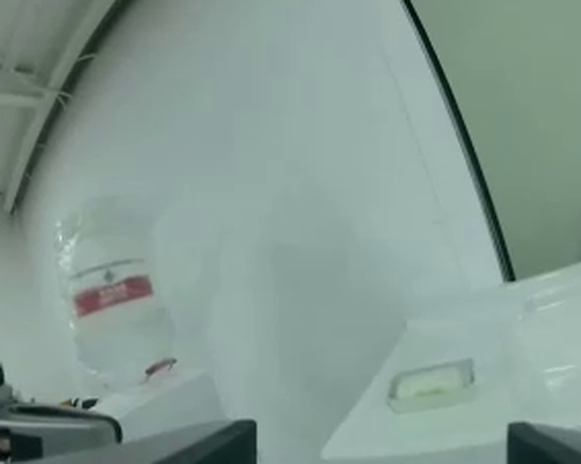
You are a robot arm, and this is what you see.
Range to pixel (169, 364)?
A) 55.0cm
B) 79.6cm
B
Of pixel (354, 185) and pixel (208, 337), which is a longer way from the camera?
A) pixel (354, 185)
B) pixel (208, 337)
B
How much distance separates the camera from pixel (163, 259)?
A) 246.5cm
B) 73.6cm
C) 134.7cm
D) 451.0cm
C
Which has the larger distance to the camera, pixel (360, 391) or pixel (280, 274)?
A) pixel (360, 391)
B) pixel (280, 274)
B
